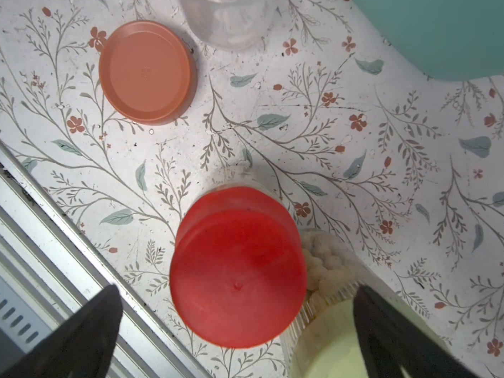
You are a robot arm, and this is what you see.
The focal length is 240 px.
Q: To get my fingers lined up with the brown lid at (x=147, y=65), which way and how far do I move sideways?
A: 0.082 metres left
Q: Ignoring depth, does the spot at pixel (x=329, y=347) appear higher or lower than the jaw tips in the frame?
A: lower
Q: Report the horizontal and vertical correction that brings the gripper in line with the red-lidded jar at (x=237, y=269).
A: 0.001 metres left, 0.001 metres up
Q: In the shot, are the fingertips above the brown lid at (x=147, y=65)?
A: no
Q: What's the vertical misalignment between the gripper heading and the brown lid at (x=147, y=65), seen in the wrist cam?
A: 0.067 metres up
